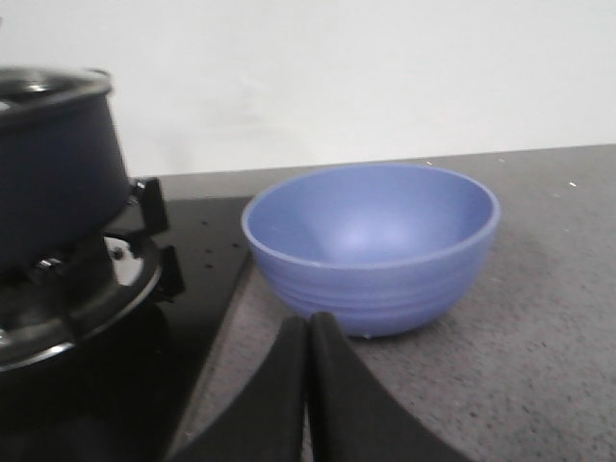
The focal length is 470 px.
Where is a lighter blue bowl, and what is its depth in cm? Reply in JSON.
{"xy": [371, 246], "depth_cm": 34.6}
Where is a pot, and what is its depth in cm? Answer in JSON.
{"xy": [54, 168], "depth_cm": 26.8}
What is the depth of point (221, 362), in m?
0.28
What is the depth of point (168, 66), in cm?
55.6
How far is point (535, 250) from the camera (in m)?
0.35
